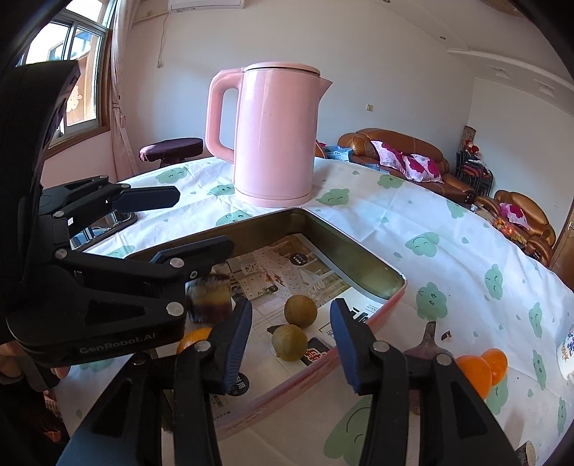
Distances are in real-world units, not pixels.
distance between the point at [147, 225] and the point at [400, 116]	333.0 centimetres
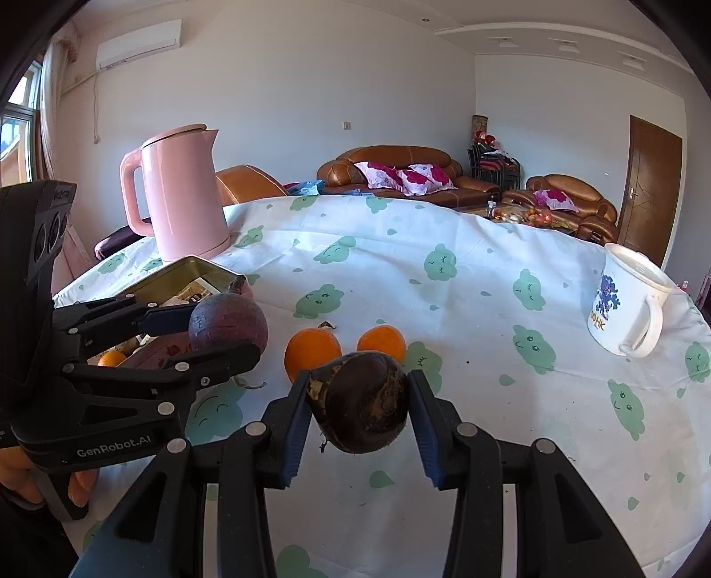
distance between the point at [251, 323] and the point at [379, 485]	11.7 centimetres
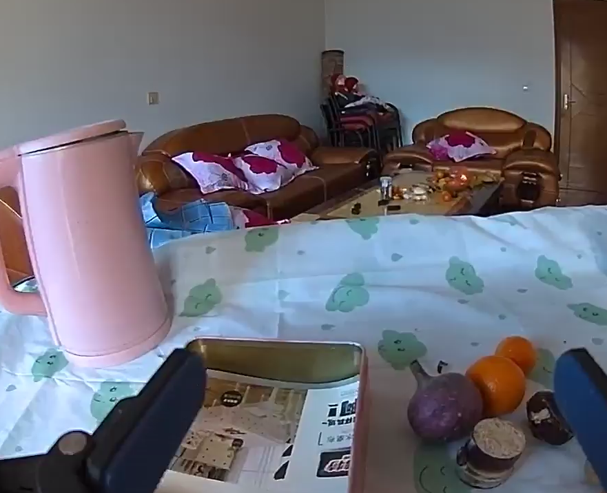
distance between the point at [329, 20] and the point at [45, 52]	342.4 centimetres
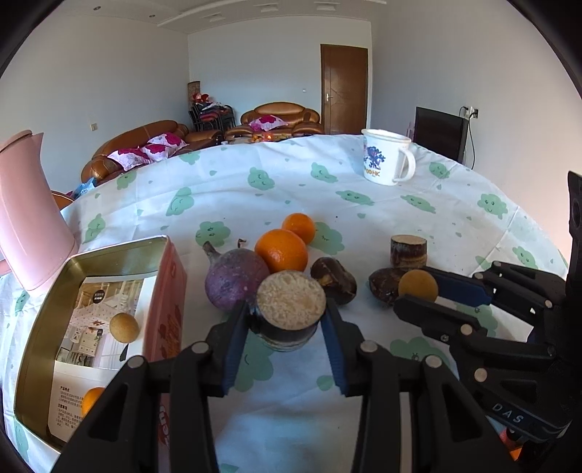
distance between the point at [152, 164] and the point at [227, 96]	424.4 centimetres
